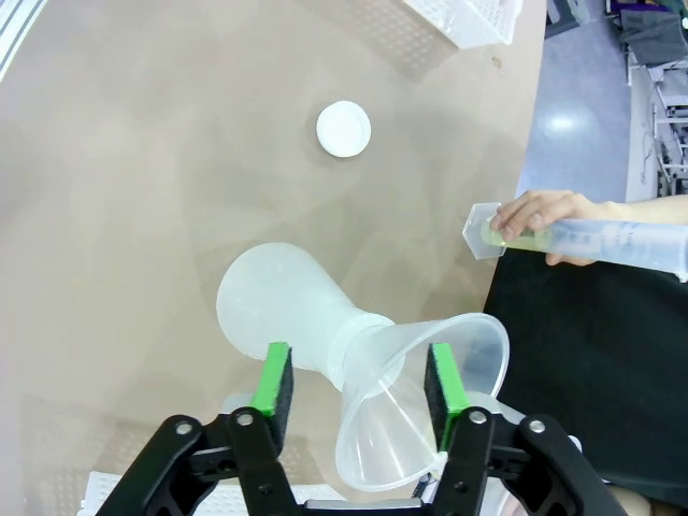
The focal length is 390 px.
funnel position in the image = (414, 403)
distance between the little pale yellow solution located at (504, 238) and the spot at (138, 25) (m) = 0.415
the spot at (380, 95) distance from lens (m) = 0.380
